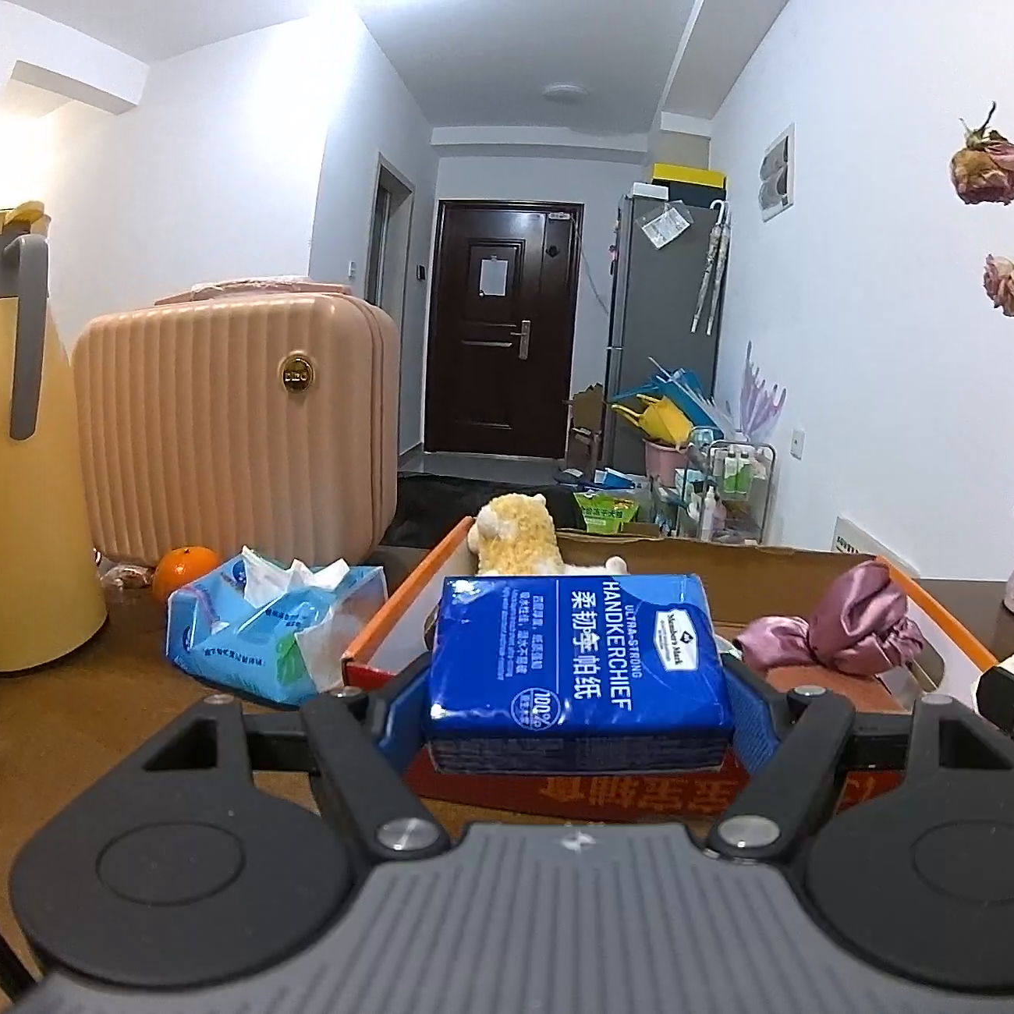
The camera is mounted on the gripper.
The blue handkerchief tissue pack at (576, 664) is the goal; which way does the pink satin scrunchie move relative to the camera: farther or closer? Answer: closer
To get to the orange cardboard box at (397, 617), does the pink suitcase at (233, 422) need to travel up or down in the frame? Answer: down
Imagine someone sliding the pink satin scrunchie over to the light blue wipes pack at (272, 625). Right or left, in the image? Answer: left
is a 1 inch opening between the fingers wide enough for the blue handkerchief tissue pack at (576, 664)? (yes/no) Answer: no
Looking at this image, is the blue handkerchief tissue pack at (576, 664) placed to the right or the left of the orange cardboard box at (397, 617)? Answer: right
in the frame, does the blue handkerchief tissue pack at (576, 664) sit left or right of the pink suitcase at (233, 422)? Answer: right
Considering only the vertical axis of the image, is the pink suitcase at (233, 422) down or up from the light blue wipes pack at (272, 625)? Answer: up
